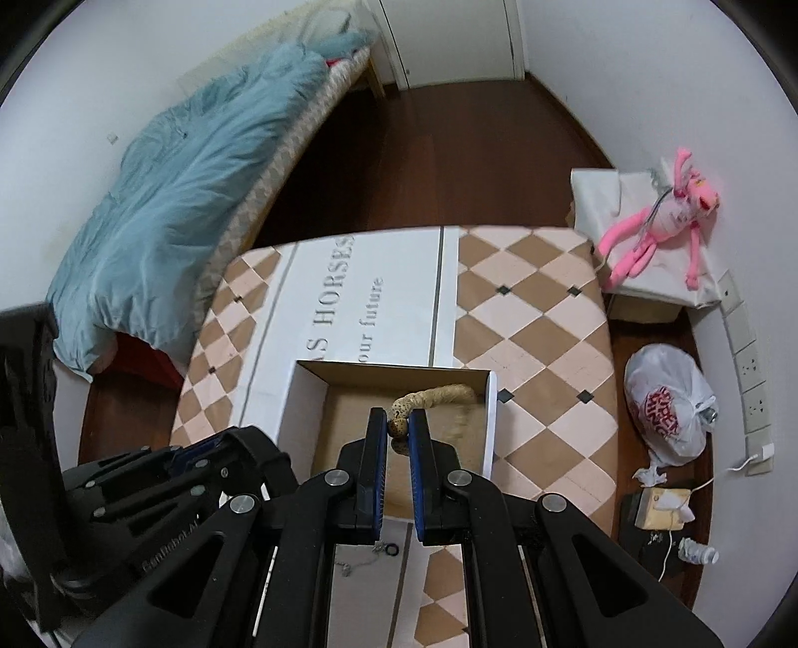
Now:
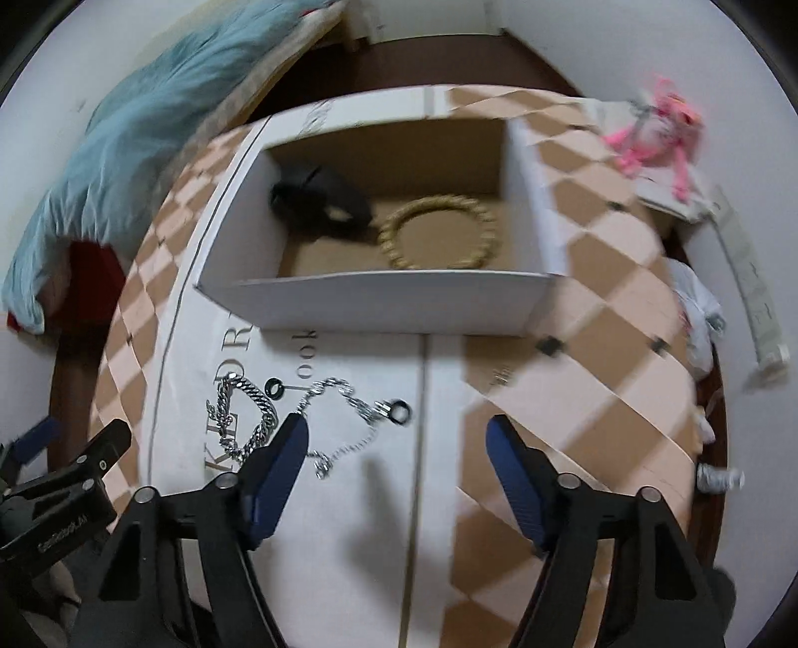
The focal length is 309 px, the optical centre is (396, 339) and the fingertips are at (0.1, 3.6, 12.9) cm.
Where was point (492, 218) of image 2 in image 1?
[472, 414]
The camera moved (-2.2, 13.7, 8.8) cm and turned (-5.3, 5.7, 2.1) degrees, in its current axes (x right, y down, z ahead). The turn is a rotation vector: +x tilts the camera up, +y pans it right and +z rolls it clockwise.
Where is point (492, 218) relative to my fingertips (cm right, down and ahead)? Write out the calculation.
Same point in image 1: (472, 414)
Lens distortion: too large to triangulate
Depth by eye ≈ 19.6 cm
Right of the camera ≈ 6.6 cm
Down from the camera ≈ -8.4 cm
Offset = (right, down, depth) − fingertips = (6.6, -8.4, 19.6) − (0.1, 3.6, 12.9) = (6.5, -12.0, 6.7) cm
Would closing now pinch that exact spot? no
